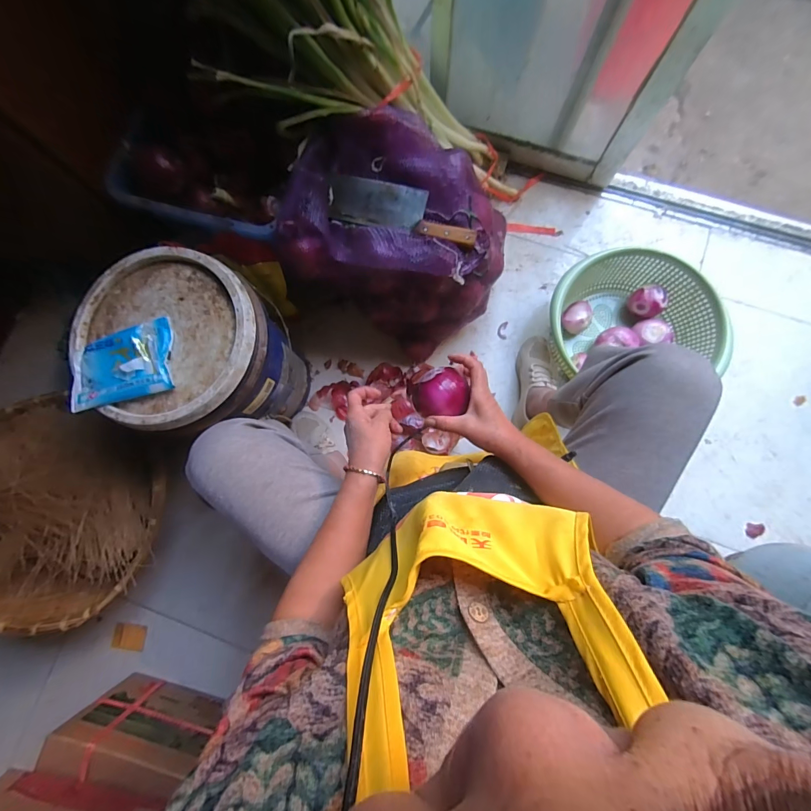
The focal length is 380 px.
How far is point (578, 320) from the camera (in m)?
0.906
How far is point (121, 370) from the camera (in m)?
0.587
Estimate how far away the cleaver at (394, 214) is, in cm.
70.6
